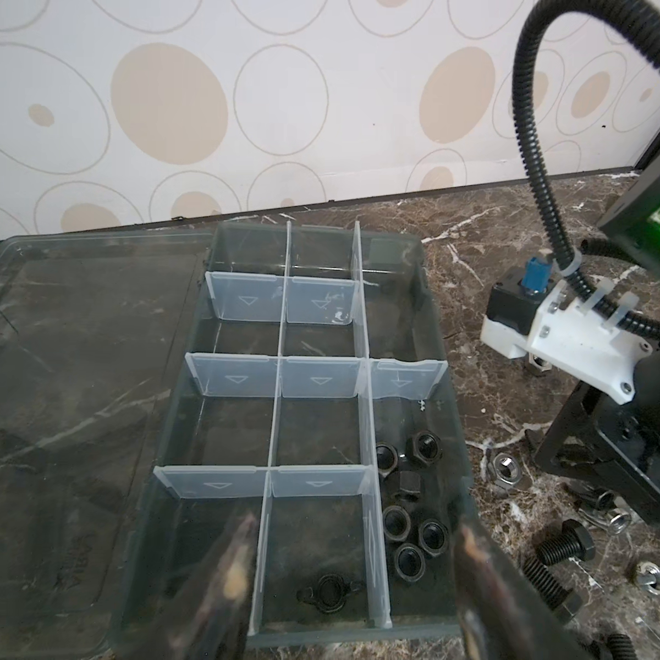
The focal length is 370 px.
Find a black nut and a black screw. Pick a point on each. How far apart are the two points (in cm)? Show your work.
Black nut: at (425, 447), depth ≈ 28.4 cm
Black screw: at (572, 544), depth ≈ 24.9 cm
Offset across the image ≈ 10.5 cm
Depth offset = 28.4 − 24.9 = 3.5 cm
Total distance = √(offset across the image² + depth offset²) = √(10.5² + 3.5²) = 11.1 cm
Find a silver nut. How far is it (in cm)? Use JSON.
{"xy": [649, 576], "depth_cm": 24.8}
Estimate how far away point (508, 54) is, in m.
0.453
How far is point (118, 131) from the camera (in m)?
0.369
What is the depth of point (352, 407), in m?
0.305
